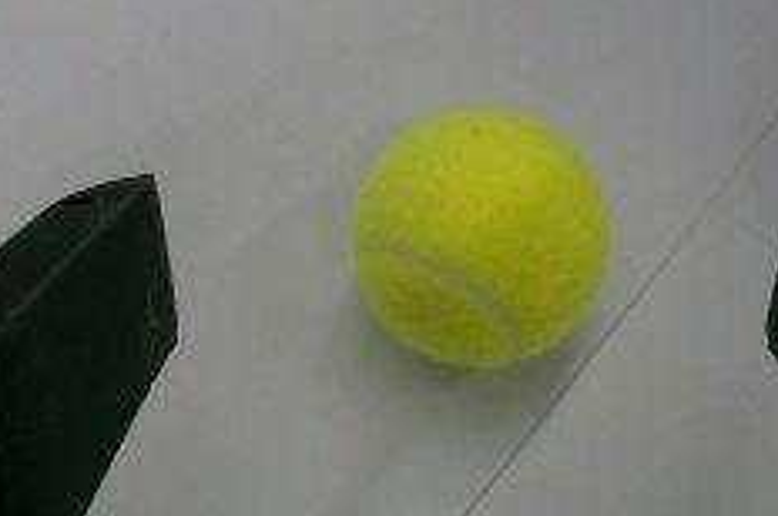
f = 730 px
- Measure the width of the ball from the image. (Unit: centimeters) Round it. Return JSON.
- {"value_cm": 6}
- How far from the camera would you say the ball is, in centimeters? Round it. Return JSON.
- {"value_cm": 16}
